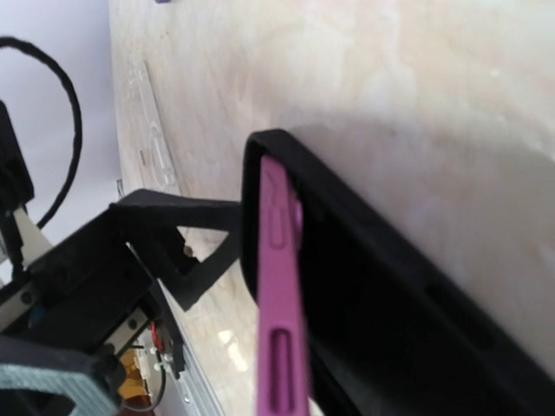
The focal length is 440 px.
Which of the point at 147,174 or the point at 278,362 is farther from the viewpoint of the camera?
the point at 147,174

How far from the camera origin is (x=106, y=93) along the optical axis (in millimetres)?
576

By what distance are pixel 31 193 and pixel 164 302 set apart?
285 millimetres

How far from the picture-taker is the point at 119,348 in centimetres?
21.1

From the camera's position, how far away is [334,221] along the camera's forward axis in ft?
0.41

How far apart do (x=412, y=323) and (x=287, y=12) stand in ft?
0.34

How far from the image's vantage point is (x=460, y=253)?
0.09 meters

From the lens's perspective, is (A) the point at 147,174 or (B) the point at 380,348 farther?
(A) the point at 147,174

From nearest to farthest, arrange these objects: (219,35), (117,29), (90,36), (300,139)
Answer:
(300,139)
(219,35)
(117,29)
(90,36)

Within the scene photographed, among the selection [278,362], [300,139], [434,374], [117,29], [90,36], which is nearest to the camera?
[278,362]

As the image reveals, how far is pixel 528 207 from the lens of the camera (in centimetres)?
7.6

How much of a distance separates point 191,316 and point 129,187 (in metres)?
0.25

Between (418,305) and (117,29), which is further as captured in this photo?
(117,29)

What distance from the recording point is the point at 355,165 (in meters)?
0.12

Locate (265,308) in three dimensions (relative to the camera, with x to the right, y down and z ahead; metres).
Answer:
(-0.001, 0.017, 0.075)

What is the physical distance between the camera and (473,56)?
0.265 ft

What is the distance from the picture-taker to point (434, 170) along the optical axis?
0.317 ft

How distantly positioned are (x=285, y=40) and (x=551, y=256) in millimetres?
107

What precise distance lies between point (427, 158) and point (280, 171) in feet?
0.14

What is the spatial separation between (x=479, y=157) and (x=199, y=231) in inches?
8.56

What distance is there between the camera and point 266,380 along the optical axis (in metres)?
0.06

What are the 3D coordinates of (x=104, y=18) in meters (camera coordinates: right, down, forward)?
(-0.218, -0.245, 0.524)

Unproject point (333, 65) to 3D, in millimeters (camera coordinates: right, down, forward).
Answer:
(17, -41, 123)
